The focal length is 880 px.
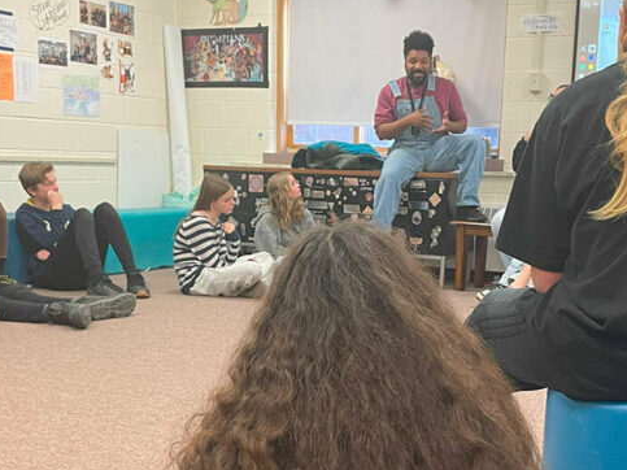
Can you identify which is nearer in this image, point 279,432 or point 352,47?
point 279,432

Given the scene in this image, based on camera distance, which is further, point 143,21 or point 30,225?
point 143,21

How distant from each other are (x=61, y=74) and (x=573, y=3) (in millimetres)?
3432

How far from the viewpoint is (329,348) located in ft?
2.86

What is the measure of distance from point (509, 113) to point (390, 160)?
1.07 metres

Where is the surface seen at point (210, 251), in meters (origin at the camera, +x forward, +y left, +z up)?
(5.16, 0.60, -0.10)

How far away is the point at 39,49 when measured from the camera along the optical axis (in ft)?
19.4

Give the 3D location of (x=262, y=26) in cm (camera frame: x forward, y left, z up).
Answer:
(689, 38, 160)

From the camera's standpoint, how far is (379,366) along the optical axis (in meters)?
0.86

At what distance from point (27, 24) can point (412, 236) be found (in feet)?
9.26

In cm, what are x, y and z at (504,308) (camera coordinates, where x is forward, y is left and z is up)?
(180, -40, -15)

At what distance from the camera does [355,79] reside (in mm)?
6694

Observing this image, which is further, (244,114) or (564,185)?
(244,114)

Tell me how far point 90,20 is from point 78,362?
3.54 meters

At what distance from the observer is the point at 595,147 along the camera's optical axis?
61.6 inches

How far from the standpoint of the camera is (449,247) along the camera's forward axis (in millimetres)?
5509

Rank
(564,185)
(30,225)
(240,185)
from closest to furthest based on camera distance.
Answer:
1. (564,185)
2. (30,225)
3. (240,185)

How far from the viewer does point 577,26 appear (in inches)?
225

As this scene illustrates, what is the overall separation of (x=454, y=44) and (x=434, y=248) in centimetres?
162

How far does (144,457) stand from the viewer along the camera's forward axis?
2.39 meters

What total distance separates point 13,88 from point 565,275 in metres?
4.82

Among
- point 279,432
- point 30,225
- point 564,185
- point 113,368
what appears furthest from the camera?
point 30,225

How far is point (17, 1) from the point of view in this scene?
5.74 metres
